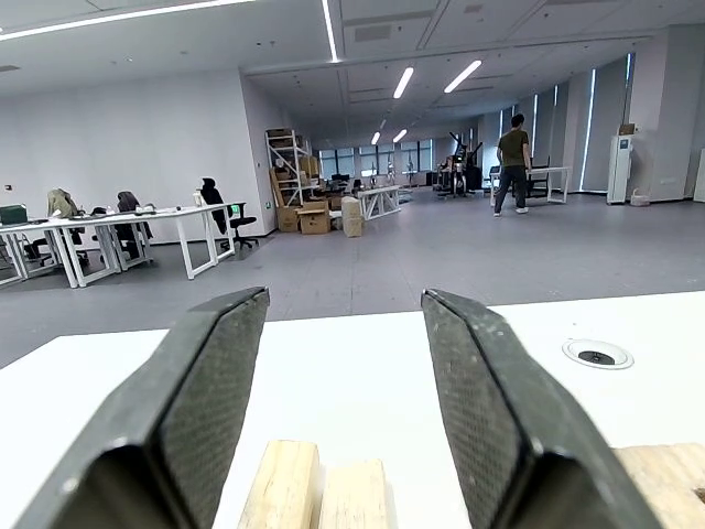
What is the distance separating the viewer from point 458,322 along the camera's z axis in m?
0.073

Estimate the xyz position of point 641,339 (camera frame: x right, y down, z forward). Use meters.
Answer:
(0.307, 0.062, 0.354)

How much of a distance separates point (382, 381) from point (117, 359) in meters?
0.332

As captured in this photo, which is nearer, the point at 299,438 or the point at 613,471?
the point at 613,471

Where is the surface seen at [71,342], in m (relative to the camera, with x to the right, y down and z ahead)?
(-0.397, 0.085, 0.471)

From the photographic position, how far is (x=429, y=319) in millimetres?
92

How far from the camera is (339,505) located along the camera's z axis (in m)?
0.187

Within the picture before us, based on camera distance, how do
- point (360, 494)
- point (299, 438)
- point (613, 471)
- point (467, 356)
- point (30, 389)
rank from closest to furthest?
point (613, 471) < point (467, 356) < point (360, 494) < point (299, 438) < point (30, 389)

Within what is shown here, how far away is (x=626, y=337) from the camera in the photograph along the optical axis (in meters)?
0.359

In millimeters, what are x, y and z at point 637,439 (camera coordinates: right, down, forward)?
(202, 111, 236)

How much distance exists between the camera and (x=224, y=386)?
2.80 inches

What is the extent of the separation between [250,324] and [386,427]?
0.215 meters

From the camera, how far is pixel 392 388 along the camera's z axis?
1.028 feet

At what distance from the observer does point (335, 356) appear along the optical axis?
0.376 metres

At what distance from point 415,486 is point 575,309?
34.7cm

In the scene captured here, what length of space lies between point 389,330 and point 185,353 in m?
0.372

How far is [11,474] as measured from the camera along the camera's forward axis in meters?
0.250

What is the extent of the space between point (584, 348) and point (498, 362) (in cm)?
36.4

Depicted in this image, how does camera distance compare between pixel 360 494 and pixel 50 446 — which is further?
pixel 50 446

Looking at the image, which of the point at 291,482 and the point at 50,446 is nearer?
the point at 291,482

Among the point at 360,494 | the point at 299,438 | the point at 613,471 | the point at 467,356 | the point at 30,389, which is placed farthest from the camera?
the point at 30,389

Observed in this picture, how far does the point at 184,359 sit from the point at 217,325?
1.1cm

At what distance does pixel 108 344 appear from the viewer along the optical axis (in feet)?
1.486
